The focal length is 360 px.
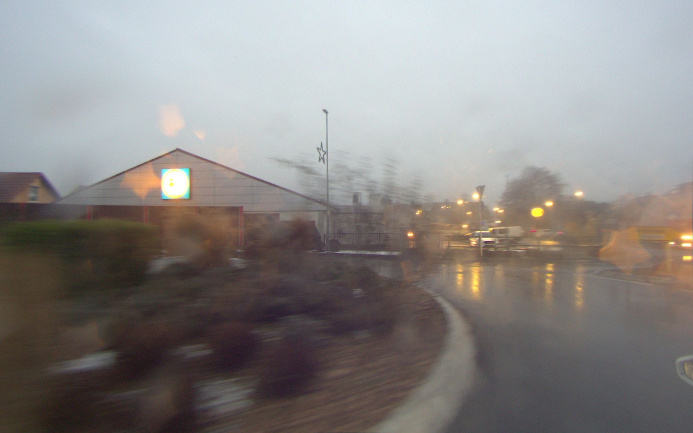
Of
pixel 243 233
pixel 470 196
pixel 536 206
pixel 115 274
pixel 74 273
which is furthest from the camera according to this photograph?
pixel 536 206

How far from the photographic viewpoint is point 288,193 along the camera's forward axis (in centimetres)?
2864

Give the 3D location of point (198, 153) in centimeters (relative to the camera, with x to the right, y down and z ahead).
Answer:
(-1245, -524, 2937)

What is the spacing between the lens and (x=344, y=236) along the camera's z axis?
15.9 feet

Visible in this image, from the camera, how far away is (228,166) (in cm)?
2919

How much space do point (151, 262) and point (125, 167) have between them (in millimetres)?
29287

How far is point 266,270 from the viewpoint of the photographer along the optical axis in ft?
21.4

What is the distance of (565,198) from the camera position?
55553 millimetres

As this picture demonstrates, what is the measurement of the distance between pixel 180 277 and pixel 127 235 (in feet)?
4.90

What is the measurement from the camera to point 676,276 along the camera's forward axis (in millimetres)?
10857

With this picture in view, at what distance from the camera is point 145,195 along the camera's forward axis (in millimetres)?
29913

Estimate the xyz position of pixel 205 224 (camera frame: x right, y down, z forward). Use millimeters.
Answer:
(-2778, 109, 6882)

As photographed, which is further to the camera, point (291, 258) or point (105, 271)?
point (291, 258)

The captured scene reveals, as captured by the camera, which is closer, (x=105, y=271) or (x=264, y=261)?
(x=105, y=271)

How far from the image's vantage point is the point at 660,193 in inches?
1462

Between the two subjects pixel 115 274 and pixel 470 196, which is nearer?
pixel 470 196

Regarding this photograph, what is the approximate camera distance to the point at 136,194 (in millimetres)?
29935

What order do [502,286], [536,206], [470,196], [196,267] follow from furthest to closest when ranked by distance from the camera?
[536,206], [502,286], [196,267], [470,196]

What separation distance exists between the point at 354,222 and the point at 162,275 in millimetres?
3122

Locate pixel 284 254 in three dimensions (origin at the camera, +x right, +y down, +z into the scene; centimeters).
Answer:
(-135, 70, 736)

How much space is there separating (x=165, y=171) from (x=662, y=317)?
31.9m

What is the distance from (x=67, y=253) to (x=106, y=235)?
47 cm

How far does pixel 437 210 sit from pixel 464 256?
15.1 meters
